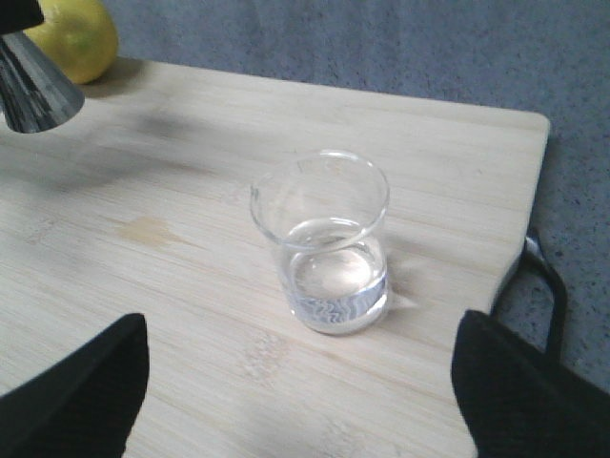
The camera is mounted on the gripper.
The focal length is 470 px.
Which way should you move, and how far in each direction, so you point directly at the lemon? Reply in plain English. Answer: Before approaching the lemon, the arm must first move 15.4 cm left and 7.5 cm up.
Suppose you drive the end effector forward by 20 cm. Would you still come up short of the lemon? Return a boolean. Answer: true
